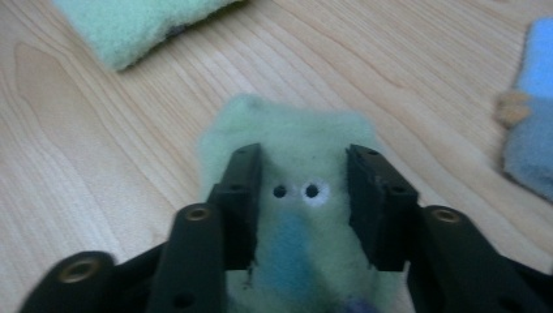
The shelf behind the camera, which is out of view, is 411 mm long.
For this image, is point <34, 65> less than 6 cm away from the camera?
no
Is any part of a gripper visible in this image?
Yes, the dark fingers of a gripper are visible in the lower part of the image.
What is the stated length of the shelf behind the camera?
The shelf behind the camera is stated to be 411 mm long.
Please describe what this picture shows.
The picture shows two black gripper fingers on either side of a soft green fabric item with two eye-like spots, with another green fabric item at the upper left and a blue one at the right edge, all on a light wood-grain surface.
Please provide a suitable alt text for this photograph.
A black gripper is positioned over a fuzzy, pale green item with two eye-like spots on a wood-grain surface.
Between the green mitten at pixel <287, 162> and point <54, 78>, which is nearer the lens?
Should be the green mitten at pixel <287, 162>.
